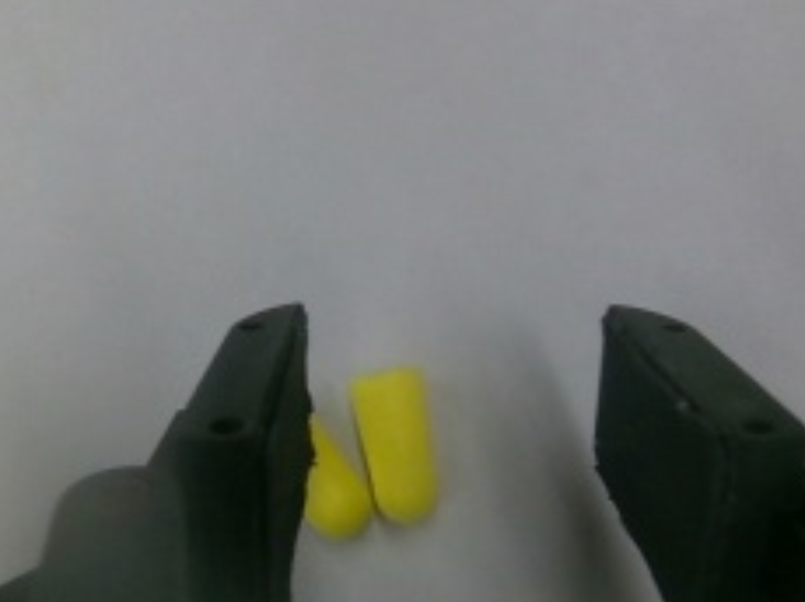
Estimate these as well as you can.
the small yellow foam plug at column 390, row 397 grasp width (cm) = 1.0
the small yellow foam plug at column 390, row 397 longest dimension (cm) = 2.4
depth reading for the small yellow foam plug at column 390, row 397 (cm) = 12.5
